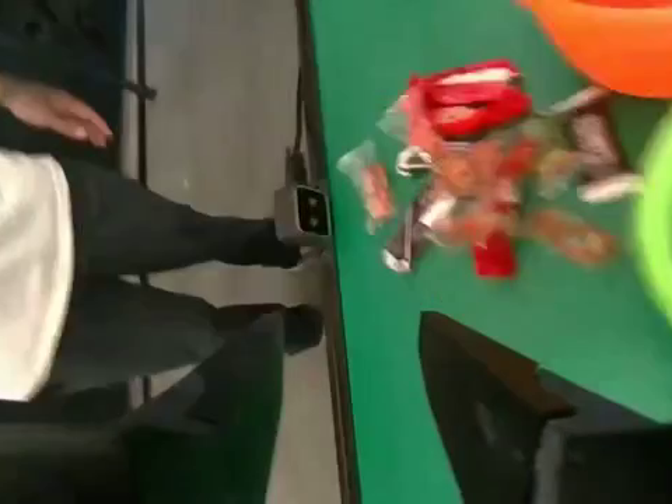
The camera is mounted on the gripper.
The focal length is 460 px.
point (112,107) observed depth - 84.9 inches
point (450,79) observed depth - 13.8 inches
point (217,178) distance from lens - 67.6 inches
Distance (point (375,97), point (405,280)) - 6.5 inches
